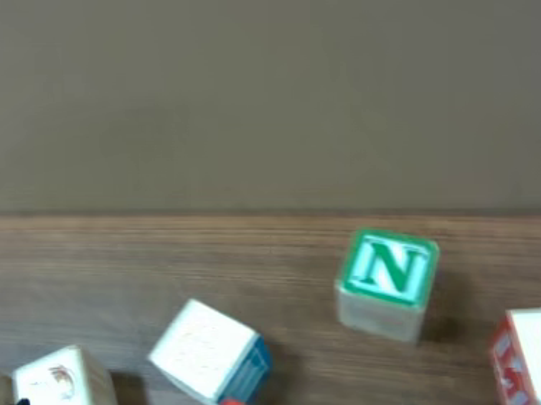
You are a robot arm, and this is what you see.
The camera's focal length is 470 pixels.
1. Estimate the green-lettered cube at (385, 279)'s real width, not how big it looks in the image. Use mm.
Something like 30 millimeters.
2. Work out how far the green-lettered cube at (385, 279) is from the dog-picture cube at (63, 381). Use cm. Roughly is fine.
Looks like 13 centimeters.
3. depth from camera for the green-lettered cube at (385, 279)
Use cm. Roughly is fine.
17 centimeters.
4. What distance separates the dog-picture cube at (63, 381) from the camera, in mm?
Around 179 millimeters.
